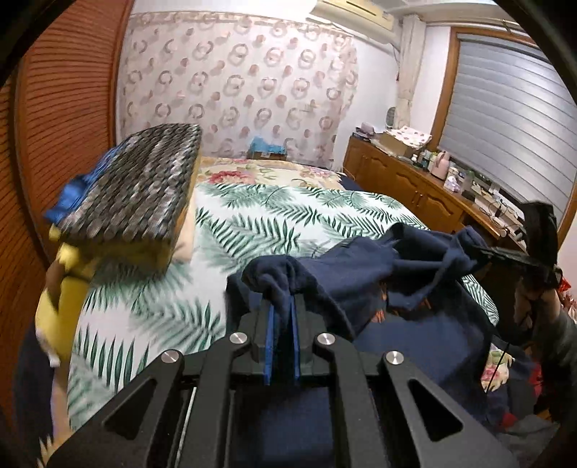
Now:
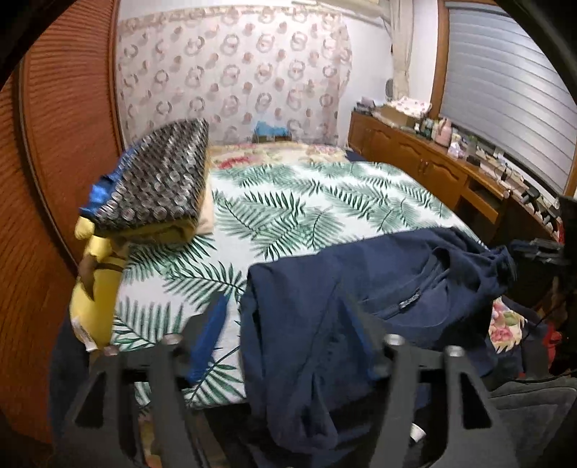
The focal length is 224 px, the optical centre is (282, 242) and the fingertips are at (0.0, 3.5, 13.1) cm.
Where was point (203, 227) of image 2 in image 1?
[180, 253]
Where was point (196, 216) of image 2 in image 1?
[172, 239]
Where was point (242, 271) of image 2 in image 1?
[221, 312]
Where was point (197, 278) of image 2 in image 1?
[167, 316]
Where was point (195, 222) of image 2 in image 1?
[171, 246]
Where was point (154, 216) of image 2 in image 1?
[121, 235]
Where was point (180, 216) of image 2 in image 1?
[151, 239]
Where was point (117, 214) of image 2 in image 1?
[81, 226]
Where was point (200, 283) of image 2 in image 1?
[171, 323]
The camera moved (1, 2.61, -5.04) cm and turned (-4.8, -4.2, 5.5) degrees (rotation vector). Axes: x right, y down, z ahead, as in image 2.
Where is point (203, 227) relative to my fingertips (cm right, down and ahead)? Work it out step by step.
Match in image 1: (180, 253)
Lens distortion: too large to triangulate
Estimated depth ~ 33.6 cm
Right of the camera ~ -12.5 cm
Down from the camera ~ -2.4 cm
Offset = (right, down, depth) - fingertips = (-12.5, -2.4, 33.6) - (0.0, 3.5, 13.1) = (-12.5, -5.9, 20.5) cm
Between the fingers? no
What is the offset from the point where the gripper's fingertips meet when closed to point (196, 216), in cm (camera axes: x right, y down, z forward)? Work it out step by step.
Match in image 1: (172, 239)
Lens distortion: too large to triangulate
Estimated depth ~ 30.3 cm
Right of the camera ~ -12.4 cm
Down from the camera ~ -3.8 cm
Offset = (right, down, depth) - fingertips = (-12.4, -3.8, 30.3) - (0.0, 3.5, 13.1) = (-12.4, -7.3, 17.2) cm
Between the fingers? no
